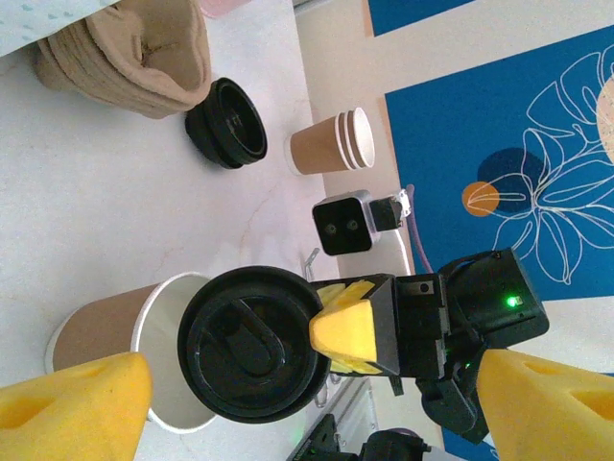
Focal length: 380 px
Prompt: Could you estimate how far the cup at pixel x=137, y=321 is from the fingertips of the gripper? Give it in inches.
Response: 4.9 inches

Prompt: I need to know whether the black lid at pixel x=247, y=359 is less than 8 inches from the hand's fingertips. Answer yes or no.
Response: Yes

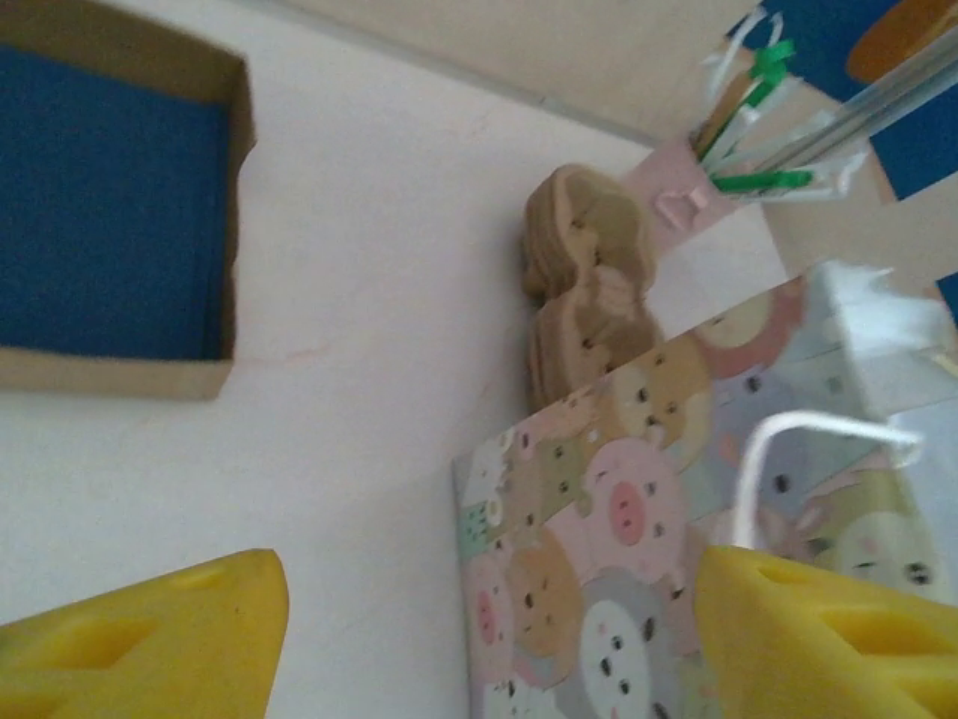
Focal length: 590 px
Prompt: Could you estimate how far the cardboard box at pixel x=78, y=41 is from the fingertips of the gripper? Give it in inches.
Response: 15.8 inches

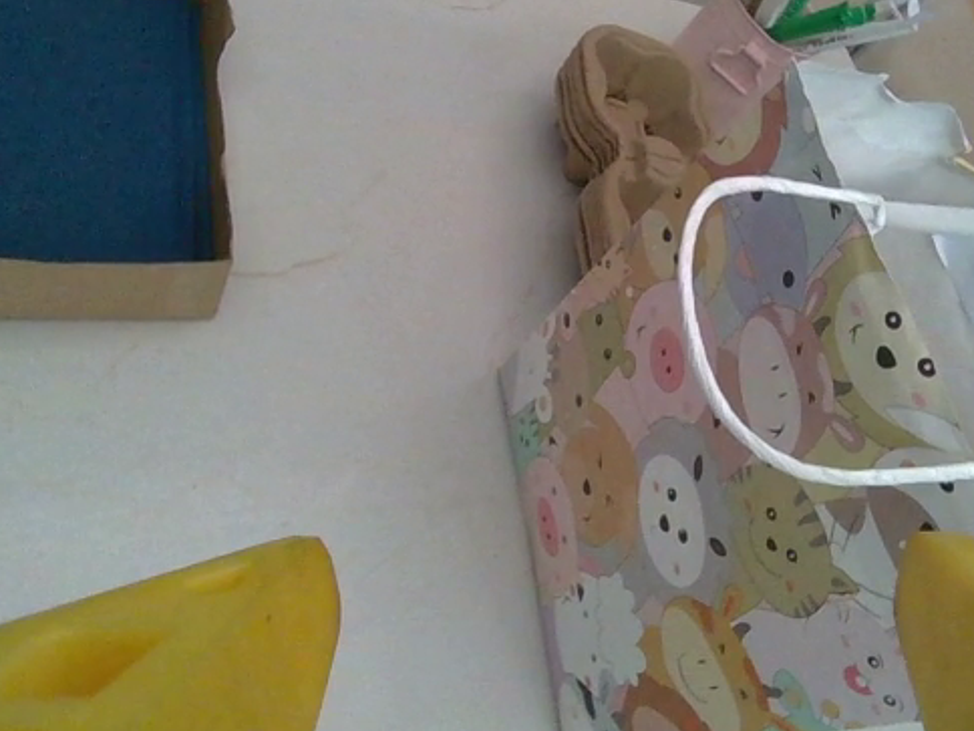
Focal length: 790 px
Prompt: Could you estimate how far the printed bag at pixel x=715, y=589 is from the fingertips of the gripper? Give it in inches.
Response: 8.4 inches

